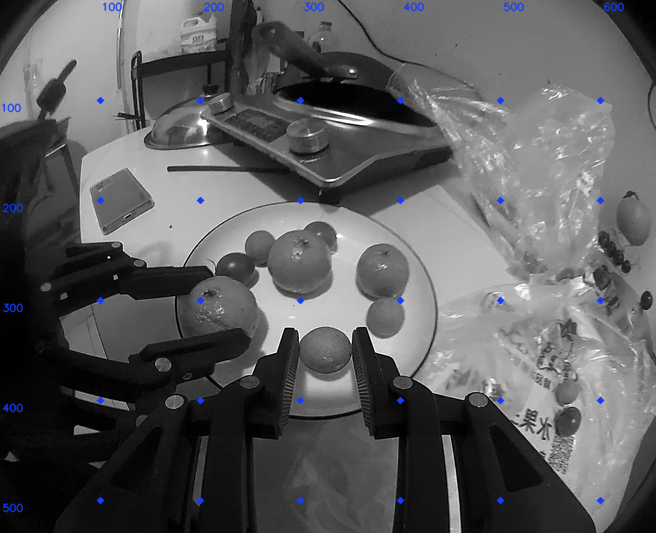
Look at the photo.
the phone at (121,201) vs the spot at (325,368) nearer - The spot at (325,368)
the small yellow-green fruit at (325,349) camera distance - 0.120m
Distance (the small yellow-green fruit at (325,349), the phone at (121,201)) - 0.313m
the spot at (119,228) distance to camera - 0.218m
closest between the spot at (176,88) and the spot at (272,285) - The spot at (272,285)
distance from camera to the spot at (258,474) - 0.102m
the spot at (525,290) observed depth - 0.186m
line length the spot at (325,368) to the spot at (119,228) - 0.274m
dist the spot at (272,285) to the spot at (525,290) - 0.233m
